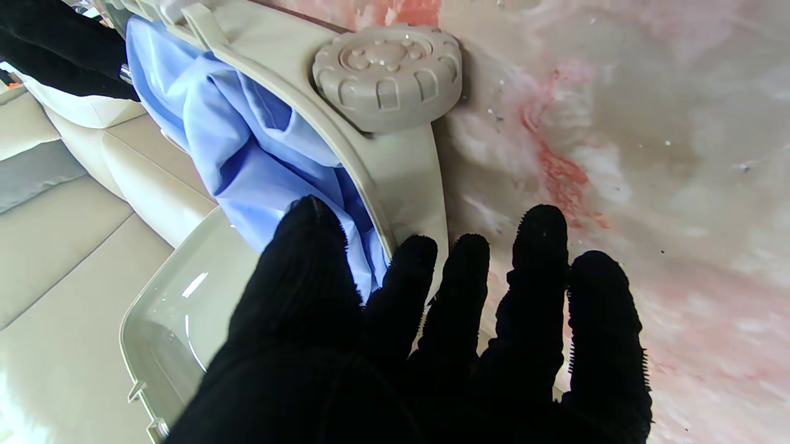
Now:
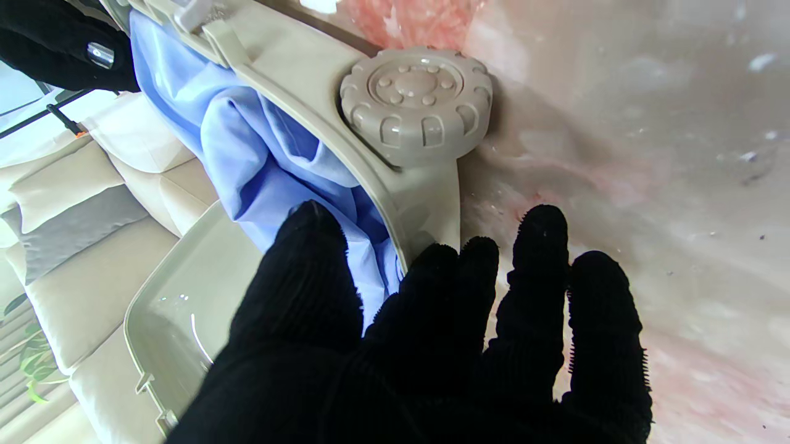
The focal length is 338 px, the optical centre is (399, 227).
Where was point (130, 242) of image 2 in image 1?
[63, 203]
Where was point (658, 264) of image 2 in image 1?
[725, 158]
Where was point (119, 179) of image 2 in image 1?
[54, 134]
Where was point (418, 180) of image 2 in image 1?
moved
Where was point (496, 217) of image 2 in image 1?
[495, 126]
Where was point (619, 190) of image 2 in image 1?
[690, 34]
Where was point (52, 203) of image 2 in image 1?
out of view
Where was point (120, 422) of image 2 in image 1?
[38, 403]
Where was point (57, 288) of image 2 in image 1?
out of view
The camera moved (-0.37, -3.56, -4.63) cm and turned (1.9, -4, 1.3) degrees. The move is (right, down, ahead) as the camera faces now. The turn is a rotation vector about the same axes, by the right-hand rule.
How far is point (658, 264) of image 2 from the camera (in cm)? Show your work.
Match in image 1: (725, 158)
Lens distortion: small
With the camera's turn undone = (725, 158) rotated by (-1.9, 4, -1.3) degrees = (770, 157)
Shift in x = 770 − 658 = 112 px
Pixels from centre = 770 − 399 = 371 px
Depth = (focal length × move right − pixels from centre × move ahead) / shift = (338 × (-0.37) − 371 × (-4.63)) / 112 = (-125.06 − (-1717.73)) / 112 = 1592.67 / 112 = 14.2 cm
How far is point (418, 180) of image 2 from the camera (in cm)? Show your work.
Match in image 1: it moved, so can't triangulate
Estimated depth ≈ 12.6 cm
